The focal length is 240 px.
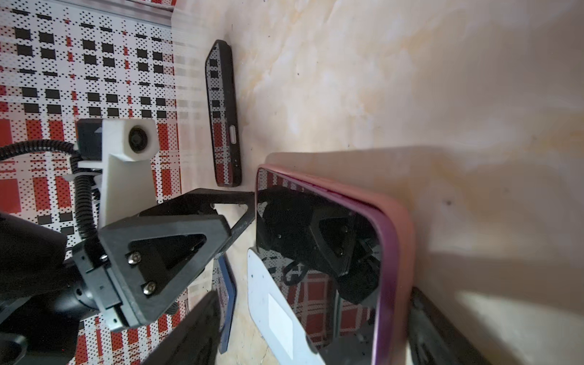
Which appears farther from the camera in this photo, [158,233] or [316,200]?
[158,233]

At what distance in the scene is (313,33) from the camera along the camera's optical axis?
14.1cm

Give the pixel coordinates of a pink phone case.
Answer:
[402,256]

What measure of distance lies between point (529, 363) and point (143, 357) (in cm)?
89.2

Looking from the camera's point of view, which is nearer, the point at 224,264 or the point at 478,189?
the point at 478,189

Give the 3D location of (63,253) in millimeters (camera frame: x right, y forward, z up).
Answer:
(-186, 217, -54)

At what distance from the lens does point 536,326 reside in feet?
0.224

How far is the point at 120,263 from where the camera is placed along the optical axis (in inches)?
6.51

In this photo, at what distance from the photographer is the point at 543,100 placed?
60 millimetres

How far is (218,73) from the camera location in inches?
10.34

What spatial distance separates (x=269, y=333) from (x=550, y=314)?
8.01 inches

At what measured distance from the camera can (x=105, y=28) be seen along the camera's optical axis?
23.13 inches

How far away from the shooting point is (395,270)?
0.084 meters

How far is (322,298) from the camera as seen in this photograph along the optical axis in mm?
130

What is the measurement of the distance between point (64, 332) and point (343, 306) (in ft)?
0.838

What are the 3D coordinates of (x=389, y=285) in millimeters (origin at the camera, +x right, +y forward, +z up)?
(34, 85, -33)

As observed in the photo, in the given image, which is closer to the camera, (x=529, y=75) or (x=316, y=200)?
(x=529, y=75)

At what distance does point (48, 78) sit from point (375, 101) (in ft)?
2.424
